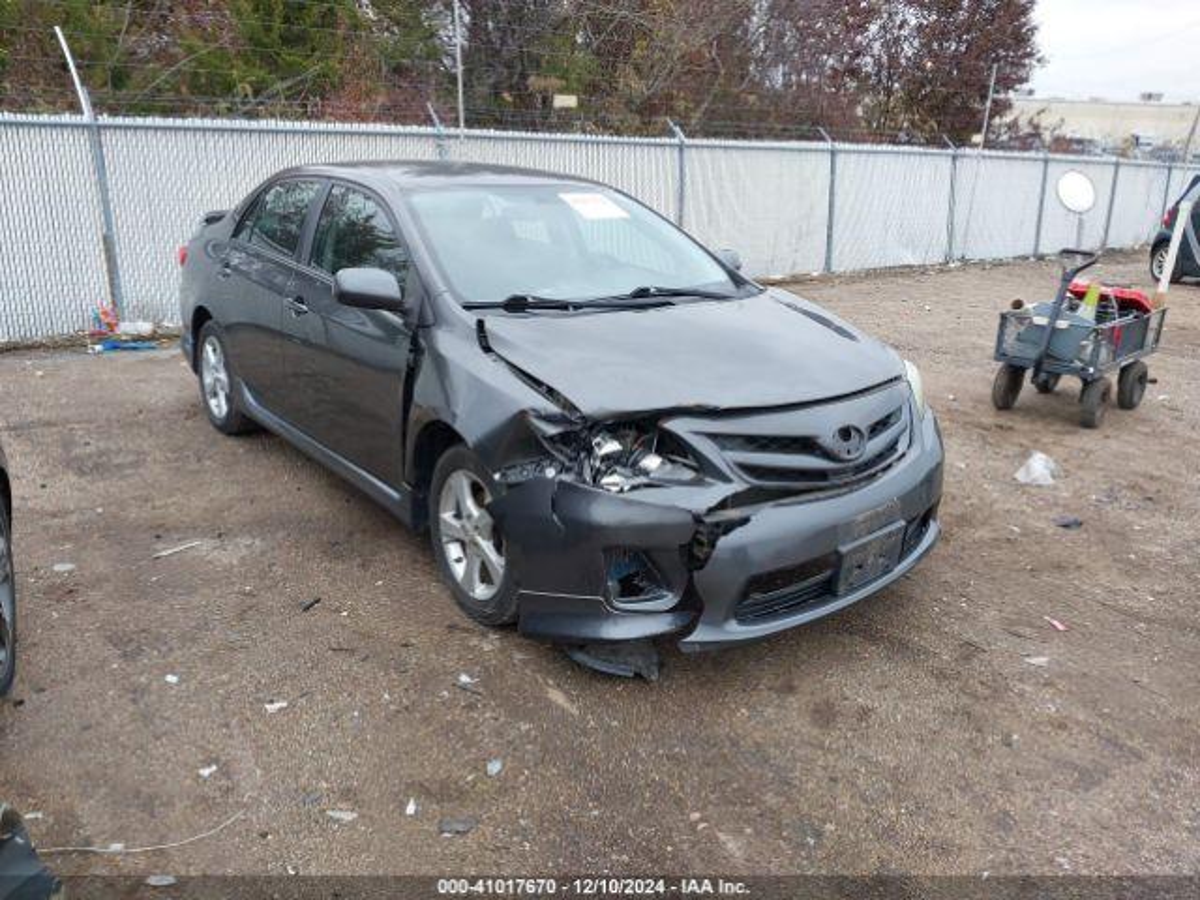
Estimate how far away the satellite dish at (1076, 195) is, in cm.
701.6
